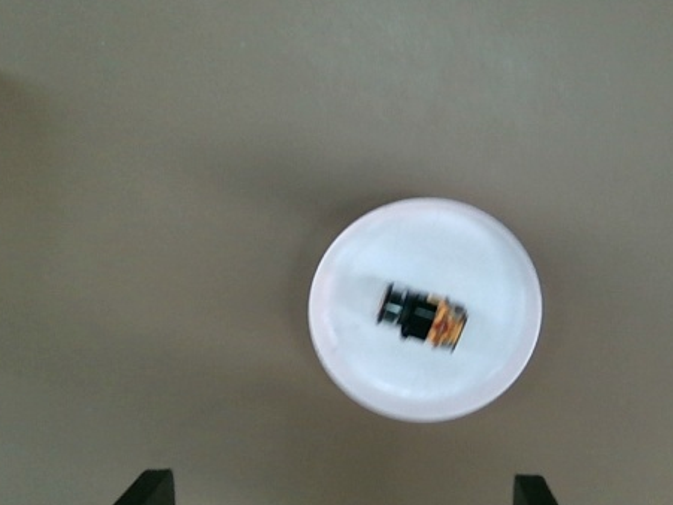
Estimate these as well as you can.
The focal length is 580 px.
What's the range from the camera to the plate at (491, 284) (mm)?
Close to 453 millimeters.

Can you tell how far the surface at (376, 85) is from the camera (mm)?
Around 441 millimeters.

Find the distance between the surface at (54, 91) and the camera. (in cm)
47.9 centimeters, roughly.

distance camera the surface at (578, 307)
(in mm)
I'd say 453 millimeters.

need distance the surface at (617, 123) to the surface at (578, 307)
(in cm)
It comes to 14.6 centimeters.

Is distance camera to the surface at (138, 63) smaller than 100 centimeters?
yes

